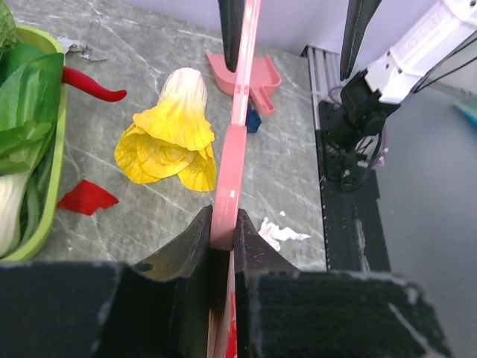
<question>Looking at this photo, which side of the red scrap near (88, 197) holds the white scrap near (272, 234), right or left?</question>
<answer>Right</answer>
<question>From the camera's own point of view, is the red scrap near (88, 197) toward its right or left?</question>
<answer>Left</answer>
